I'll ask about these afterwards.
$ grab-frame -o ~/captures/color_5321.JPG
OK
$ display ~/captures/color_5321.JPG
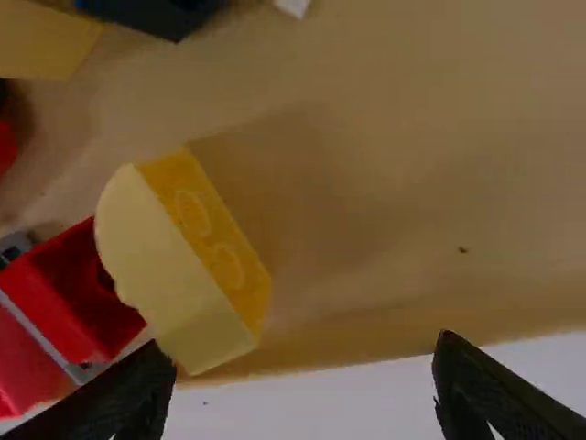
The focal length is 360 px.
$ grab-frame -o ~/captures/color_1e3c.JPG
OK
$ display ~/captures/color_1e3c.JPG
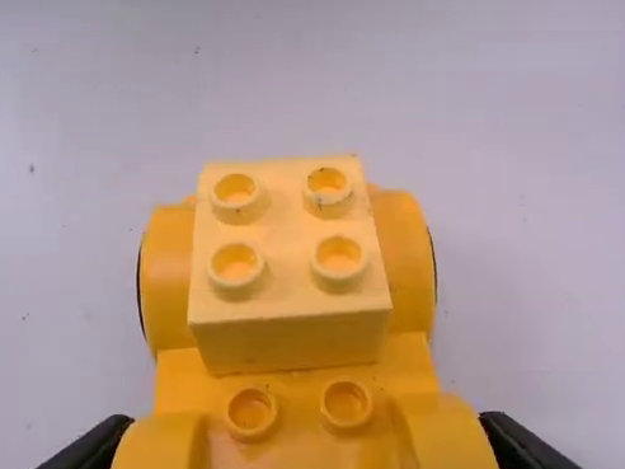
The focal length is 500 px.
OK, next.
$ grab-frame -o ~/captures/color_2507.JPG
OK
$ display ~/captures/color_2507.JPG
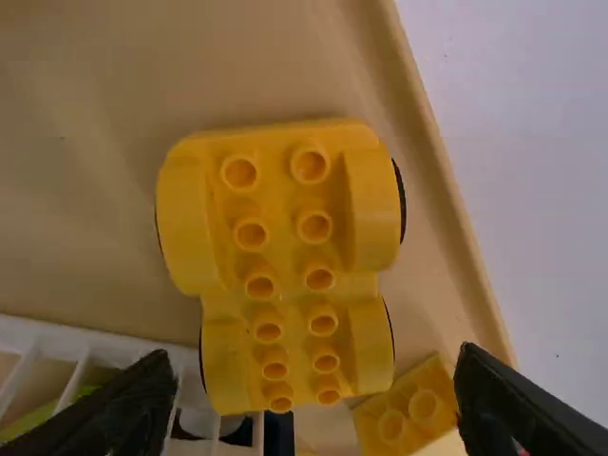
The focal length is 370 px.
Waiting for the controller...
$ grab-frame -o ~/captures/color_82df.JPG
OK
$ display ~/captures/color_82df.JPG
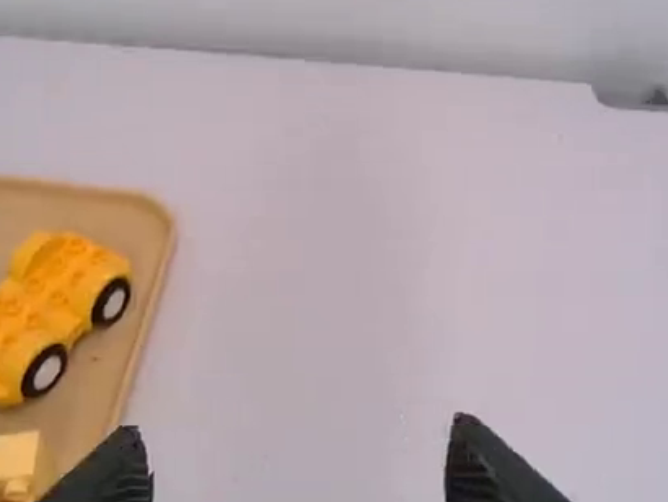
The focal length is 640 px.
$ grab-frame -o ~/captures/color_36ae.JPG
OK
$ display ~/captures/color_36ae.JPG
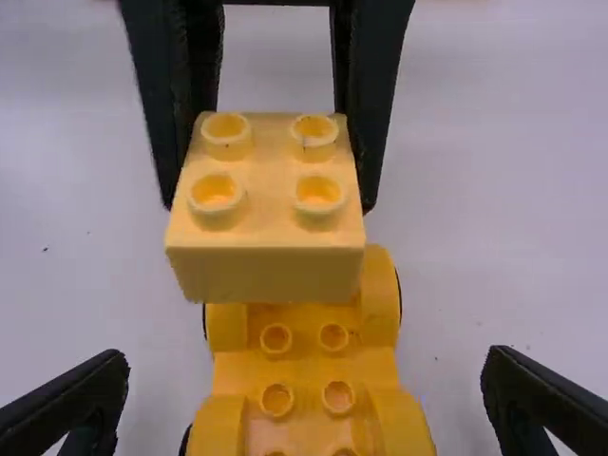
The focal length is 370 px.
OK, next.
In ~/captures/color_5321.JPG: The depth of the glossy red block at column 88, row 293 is 87 millimetres.
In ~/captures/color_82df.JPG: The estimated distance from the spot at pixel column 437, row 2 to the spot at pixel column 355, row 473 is 377 millimetres.
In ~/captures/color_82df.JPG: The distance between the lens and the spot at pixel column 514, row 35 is 531 millimetres.
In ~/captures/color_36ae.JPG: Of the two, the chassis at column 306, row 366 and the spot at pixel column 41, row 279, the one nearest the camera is the chassis at column 306, row 366.
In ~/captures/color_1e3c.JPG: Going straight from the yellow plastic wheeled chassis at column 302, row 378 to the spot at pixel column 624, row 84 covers 161 millimetres.
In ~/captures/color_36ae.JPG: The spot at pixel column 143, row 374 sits 122 millimetres from the camera.
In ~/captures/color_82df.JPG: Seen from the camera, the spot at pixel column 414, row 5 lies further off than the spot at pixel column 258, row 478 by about 220 millimetres.
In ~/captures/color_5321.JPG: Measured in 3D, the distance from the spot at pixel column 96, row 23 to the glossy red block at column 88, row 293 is 64 millimetres.
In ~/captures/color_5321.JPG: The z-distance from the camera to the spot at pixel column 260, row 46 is 89 millimetres.
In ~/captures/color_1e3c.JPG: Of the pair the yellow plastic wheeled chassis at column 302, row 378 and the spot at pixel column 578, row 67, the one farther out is the spot at pixel column 578, row 67.
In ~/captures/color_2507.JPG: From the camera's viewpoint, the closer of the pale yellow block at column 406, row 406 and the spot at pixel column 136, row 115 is the spot at pixel column 136, row 115.
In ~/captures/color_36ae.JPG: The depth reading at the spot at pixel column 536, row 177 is 185 millimetres.
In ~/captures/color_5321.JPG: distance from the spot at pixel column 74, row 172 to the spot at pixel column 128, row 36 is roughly 43 millimetres
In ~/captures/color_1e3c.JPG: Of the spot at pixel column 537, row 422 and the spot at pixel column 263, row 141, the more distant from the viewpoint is the spot at pixel column 263, row 141.
